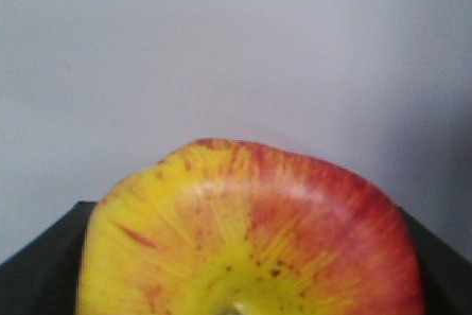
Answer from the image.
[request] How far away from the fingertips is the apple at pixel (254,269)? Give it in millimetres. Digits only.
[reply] 29
